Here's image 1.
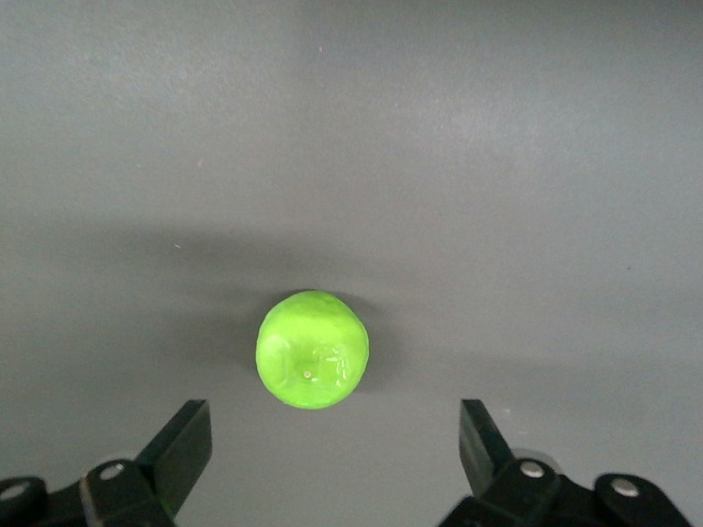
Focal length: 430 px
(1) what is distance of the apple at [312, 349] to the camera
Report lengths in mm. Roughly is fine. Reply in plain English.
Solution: The apple at [312, 349] appears at a camera distance of 252 millimetres.
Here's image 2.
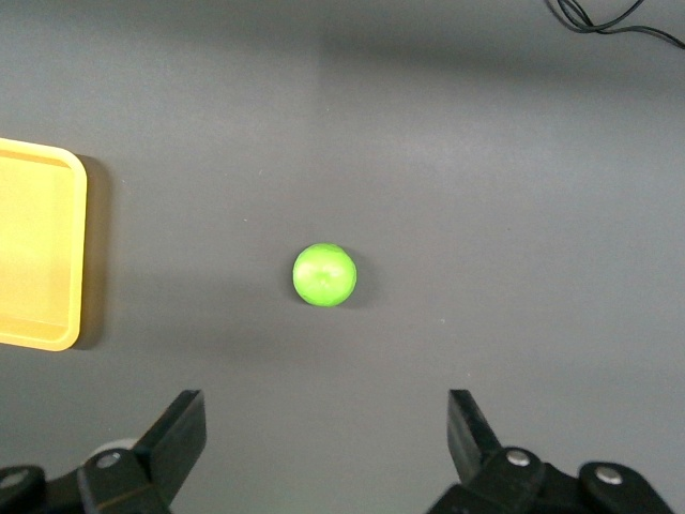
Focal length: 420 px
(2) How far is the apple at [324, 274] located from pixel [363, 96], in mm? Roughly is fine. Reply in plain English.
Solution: A string stretched from the apple at [324, 274] to pixel [363, 96] would measure 223 millimetres.
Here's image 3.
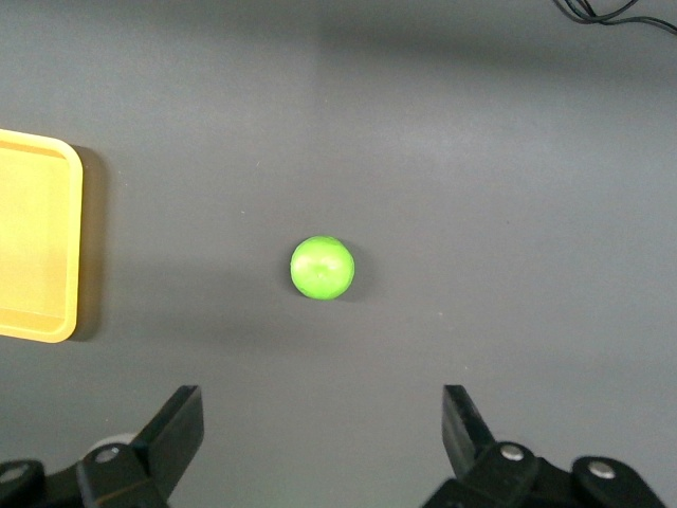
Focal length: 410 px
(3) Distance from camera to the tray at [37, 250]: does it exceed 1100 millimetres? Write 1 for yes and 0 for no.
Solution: 0
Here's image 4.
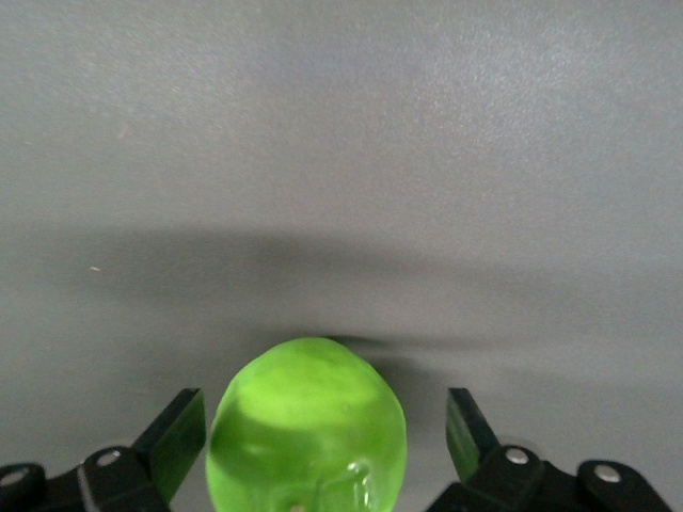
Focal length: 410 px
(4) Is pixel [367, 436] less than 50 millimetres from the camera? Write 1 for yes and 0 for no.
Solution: 0
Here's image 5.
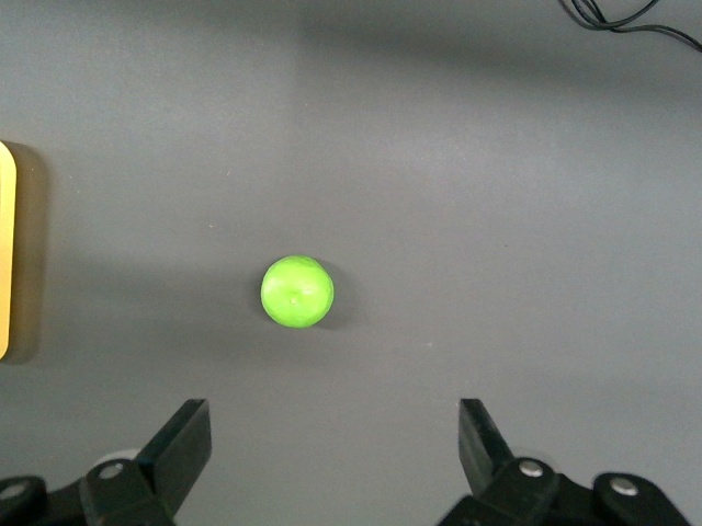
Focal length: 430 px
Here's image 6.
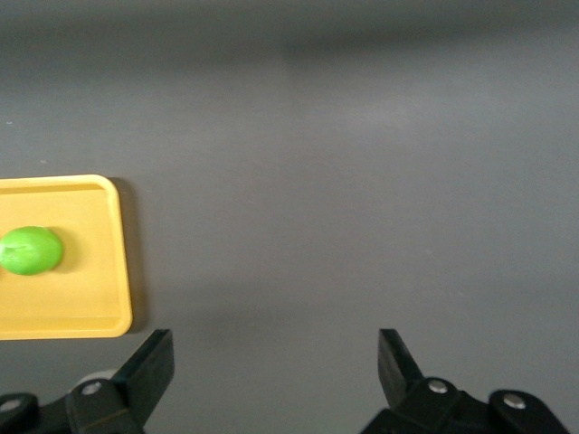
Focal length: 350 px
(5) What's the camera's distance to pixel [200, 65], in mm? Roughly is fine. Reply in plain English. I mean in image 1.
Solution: Judging by eye, pixel [200, 65] is 281 millimetres from the camera.
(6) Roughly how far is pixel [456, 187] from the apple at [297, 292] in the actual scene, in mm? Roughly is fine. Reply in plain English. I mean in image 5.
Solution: The Euclidean distance from pixel [456, 187] to the apple at [297, 292] measures 210 millimetres.
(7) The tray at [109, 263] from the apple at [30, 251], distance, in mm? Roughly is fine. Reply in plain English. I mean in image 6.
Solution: The estimated distance from the apple at [30, 251] to the tray at [109, 263] is 111 millimetres.
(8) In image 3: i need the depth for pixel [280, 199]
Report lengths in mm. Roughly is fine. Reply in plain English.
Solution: The camera is separated from pixel [280, 199] by 520 millimetres.
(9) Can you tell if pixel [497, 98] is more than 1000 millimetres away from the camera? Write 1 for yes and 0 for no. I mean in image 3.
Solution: 0
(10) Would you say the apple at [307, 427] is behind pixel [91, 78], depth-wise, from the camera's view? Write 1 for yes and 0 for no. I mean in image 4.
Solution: 0
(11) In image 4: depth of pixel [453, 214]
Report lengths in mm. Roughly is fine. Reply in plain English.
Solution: The distance from the camera to pixel [453, 214] is 177 millimetres.
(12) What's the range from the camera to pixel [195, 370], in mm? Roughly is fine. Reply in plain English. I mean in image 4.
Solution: Along the camera's viewing axis, pixel [195, 370] is 196 millimetres out.
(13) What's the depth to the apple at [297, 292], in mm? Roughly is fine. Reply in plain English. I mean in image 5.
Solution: From where the picture was taken, the apple at [297, 292] is about 423 millimetres away.
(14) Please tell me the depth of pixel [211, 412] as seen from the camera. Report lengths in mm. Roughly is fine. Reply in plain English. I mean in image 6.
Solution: The distance from the camera to pixel [211, 412] is 602 millimetres.
